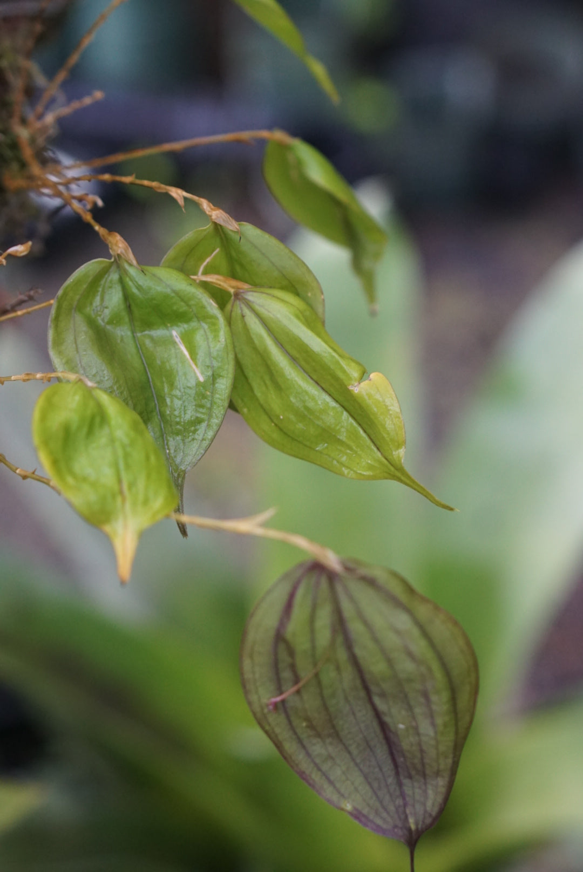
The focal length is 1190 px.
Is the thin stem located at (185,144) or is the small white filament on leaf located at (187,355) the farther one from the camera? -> the thin stem
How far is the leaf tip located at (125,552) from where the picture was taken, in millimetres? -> 147 mm
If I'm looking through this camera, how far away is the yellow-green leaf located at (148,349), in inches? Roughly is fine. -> 7 in
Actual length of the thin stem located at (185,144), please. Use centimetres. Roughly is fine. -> 4 cm
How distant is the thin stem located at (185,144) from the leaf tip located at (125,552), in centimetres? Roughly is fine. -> 8 cm
